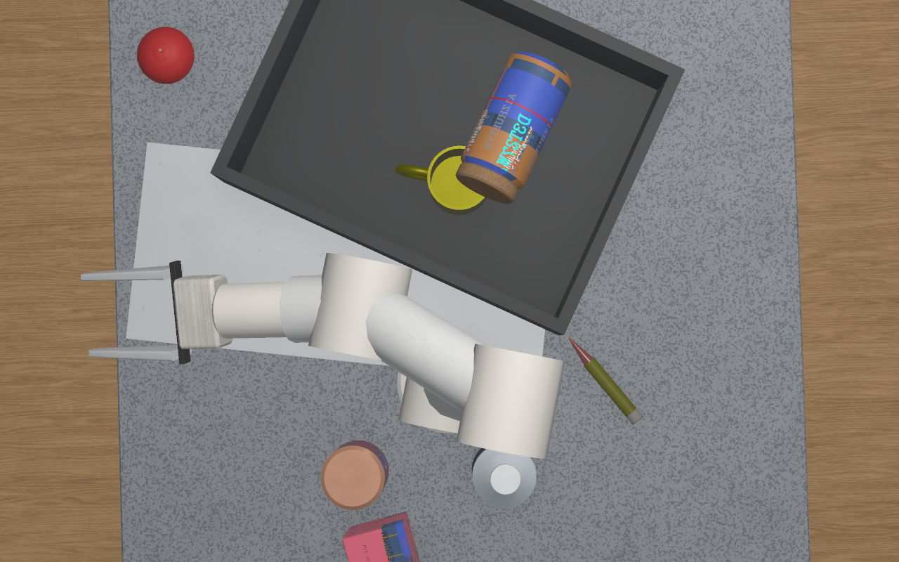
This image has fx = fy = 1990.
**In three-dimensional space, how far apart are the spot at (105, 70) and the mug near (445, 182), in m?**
1.07m

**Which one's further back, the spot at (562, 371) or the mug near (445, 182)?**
The mug near (445, 182)

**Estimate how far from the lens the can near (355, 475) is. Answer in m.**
2.03m

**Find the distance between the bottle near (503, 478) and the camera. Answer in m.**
1.99m

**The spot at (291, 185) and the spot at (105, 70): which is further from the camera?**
The spot at (105, 70)

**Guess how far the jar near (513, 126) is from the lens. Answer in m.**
2.01m

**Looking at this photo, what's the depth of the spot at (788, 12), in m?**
2.17m

